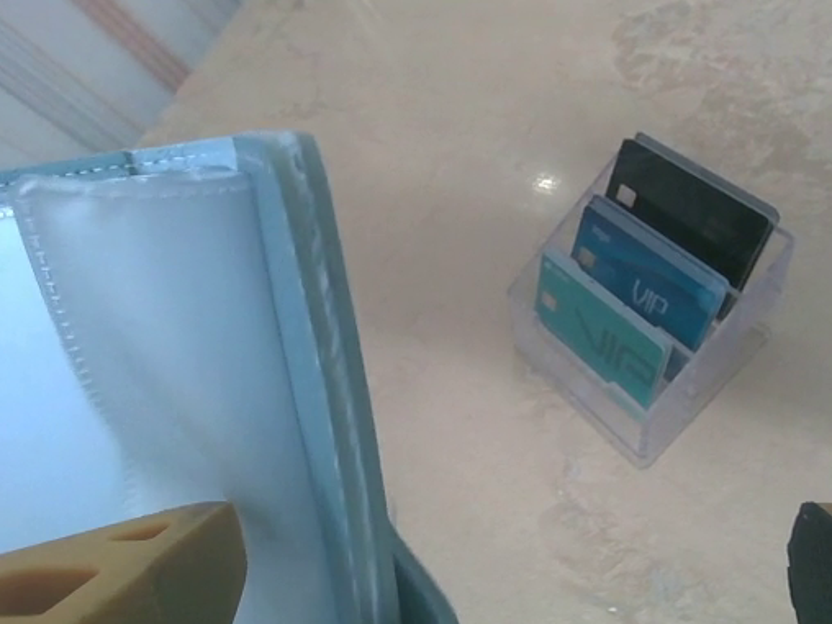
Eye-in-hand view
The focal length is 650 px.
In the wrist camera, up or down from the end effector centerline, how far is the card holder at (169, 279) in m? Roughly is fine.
Up 0.03 meters.
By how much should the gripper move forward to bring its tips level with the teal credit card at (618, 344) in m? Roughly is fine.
0.20 meters.
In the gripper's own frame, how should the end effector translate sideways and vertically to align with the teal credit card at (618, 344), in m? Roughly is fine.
Right 0.05 meters, down 0.09 meters.
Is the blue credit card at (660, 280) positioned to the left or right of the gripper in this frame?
Right.
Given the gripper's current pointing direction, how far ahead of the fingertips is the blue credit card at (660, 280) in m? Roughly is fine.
0.21 meters.
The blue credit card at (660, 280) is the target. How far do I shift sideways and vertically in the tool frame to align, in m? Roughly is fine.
Right 0.07 meters, down 0.06 meters.
